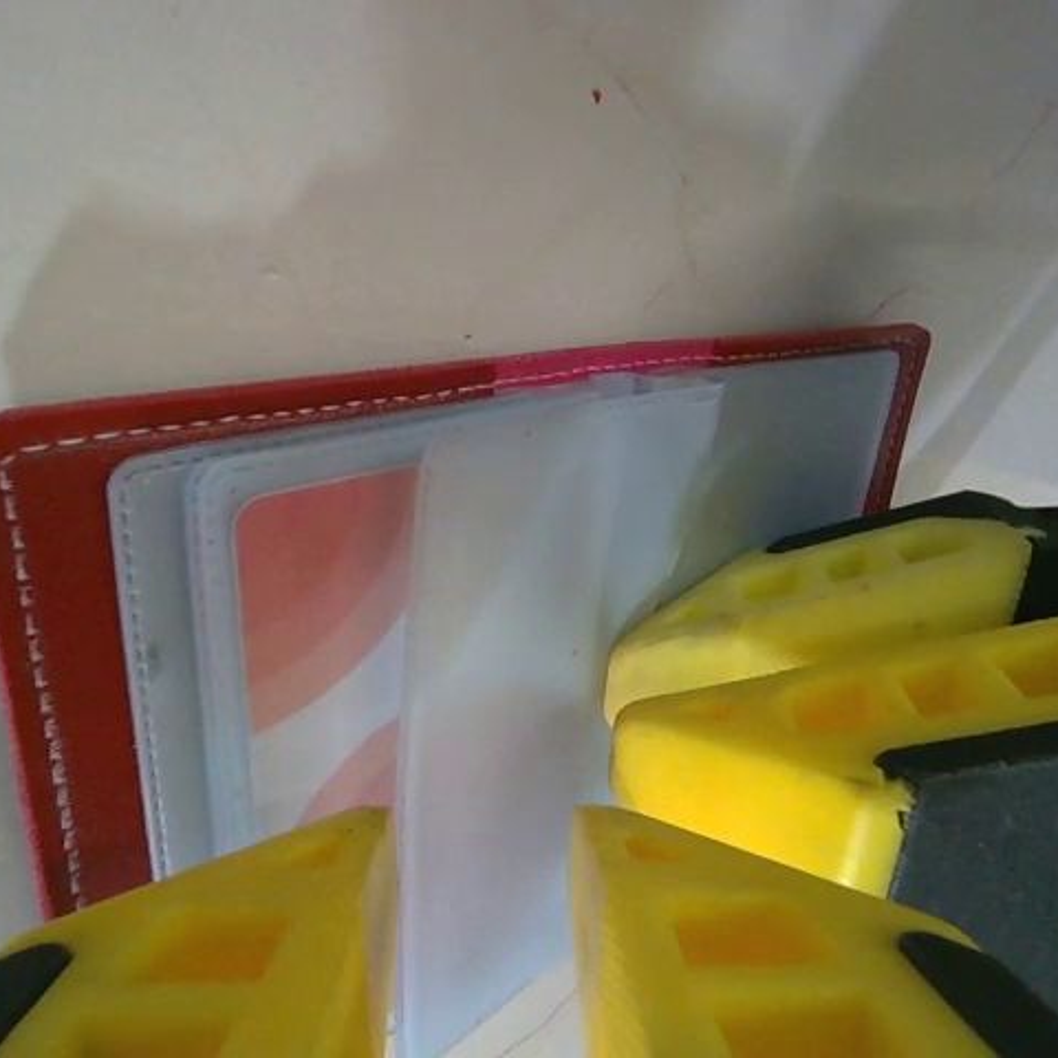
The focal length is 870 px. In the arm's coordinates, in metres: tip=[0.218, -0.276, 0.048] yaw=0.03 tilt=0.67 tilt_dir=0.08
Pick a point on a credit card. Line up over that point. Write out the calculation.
Credit card: pixel (303, 629)
Spot straight below the gripper: (371, 748)
Error right in the picture: about -0.007 m
Error up in the picture: about 0.020 m
Picture right, in the arm's axes = (cos(yaw), sin(yaw)) = (cos(0.03), sin(0.03)) = (1.000, 0.030)
Picture up, in the arm's axes = (-sin(yaw), cos(yaw)) = (-0.030, 1.000)
Move = error right * picture right + error up * picture up = -0.007 * (1.000, 0.030) + 0.020 * (-0.030, 1.000) = (-0.008, 0.020) m
Target = tip + move = (0.218, -0.276) + (-0.008, 0.020) = (0.210, -0.256) m
Length of the move = sqrt((-0.008)^2 + 0.020^2) = 0.022 m
Lined up to begin with (within 0.02 m)? 0.022 >= 0.02, so no
